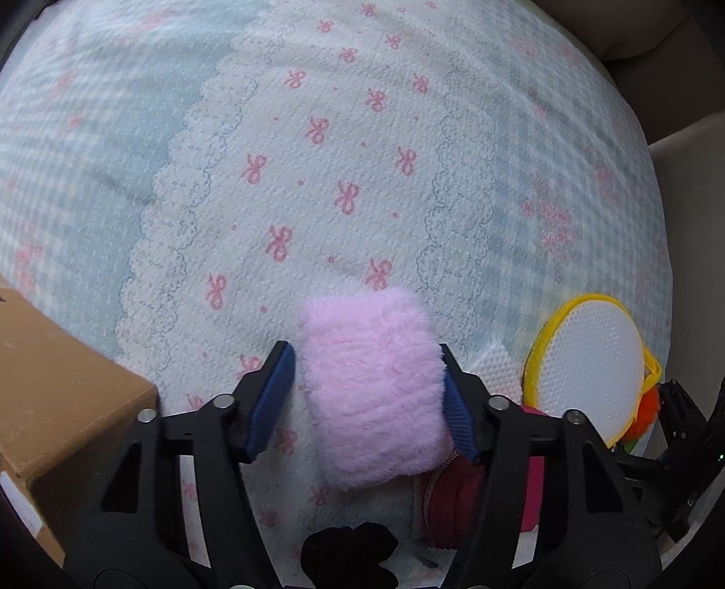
Operator: What's the depth to the magenta zip pouch at (453, 499)?
Robot: roughly 9cm
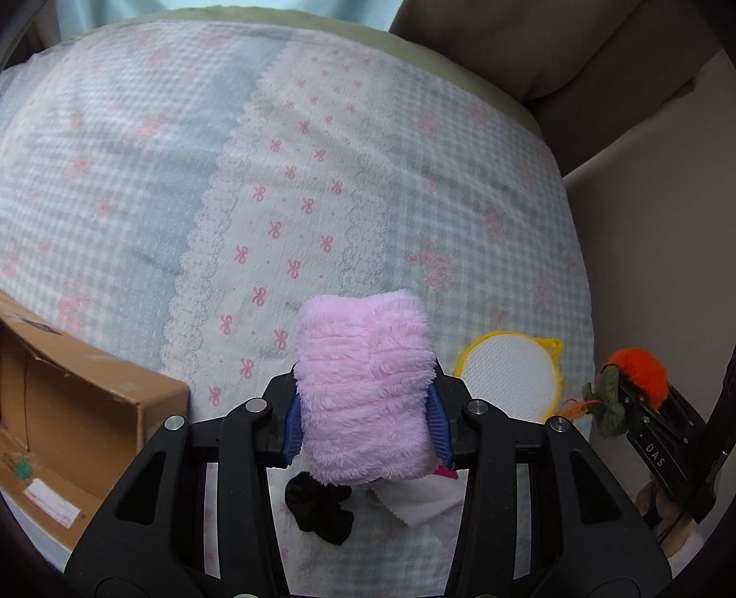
Operator: What's the depth to the bed at (322, 138)?
Robot: roughly 28cm
